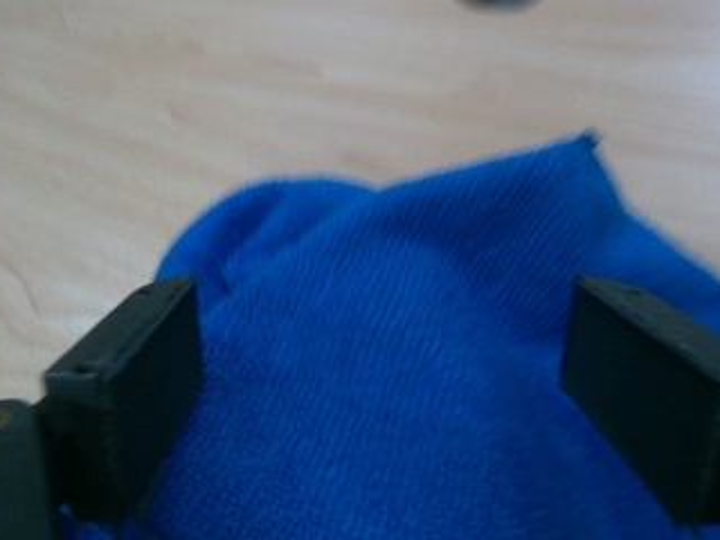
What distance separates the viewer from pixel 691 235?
6.78 inches

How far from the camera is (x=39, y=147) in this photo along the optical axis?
0.22 metres

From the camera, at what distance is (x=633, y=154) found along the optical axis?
196 millimetres

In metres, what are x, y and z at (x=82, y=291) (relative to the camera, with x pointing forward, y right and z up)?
(0.171, -0.100, -0.008)

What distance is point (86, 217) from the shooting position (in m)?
0.19

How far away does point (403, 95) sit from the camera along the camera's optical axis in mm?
225

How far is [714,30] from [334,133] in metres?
0.19

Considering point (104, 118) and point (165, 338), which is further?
point (104, 118)

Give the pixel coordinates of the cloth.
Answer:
(394,361)

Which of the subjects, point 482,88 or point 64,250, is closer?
point 64,250

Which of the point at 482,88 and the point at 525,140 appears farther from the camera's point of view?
the point at 482,88

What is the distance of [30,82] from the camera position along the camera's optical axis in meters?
0.25

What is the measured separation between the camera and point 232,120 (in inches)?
8.73

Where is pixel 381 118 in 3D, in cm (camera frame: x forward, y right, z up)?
(21.7, 0.9, 6.7)

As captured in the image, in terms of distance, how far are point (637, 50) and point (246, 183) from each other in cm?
19.4

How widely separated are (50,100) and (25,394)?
6.40 inches

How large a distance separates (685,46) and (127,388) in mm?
279

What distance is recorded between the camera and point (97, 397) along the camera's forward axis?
0.200ft
